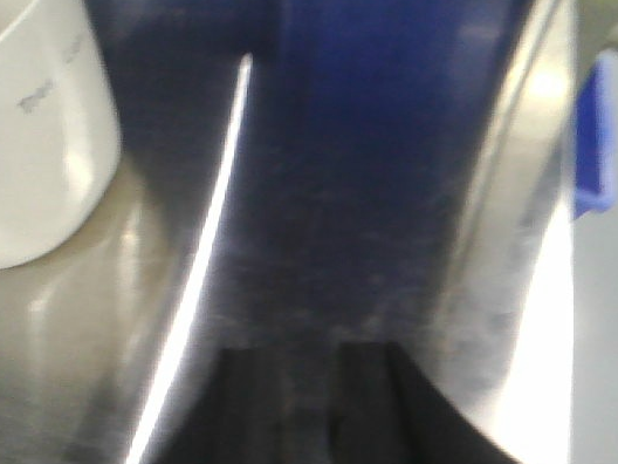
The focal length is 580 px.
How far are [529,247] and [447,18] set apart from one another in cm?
19.5

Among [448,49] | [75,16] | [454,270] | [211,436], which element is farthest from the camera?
[448,49]

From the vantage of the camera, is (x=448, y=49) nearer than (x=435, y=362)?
No

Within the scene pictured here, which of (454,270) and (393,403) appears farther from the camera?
(454,270)

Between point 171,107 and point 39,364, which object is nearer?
point 39,364

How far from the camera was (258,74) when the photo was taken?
368 mm

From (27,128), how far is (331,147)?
16.4 centimetres

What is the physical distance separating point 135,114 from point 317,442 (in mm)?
209

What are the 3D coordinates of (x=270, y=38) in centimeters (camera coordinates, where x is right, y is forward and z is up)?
(-2.5, 38.9, 13.0)

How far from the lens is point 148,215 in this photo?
303mm

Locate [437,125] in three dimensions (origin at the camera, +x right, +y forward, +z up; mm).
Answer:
(78, 357, 65)

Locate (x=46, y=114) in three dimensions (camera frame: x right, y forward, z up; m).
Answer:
(-0.109, 0.241, 0.049)

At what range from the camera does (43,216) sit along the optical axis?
270 mm

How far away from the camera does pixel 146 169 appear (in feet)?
1.04

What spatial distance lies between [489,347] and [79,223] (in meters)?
0.21

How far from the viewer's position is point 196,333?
270 millimetres

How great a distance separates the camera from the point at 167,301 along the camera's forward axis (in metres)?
0.28

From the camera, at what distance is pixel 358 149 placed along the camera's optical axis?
34.1 cm

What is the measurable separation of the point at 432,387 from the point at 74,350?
209 millimetres

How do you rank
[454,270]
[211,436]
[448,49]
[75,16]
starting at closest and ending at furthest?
[211,436]
[75,16]
[454,270]
[448,49]

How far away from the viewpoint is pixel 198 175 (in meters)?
0.32

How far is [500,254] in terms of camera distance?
0.31m

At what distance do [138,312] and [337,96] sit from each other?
180 mm
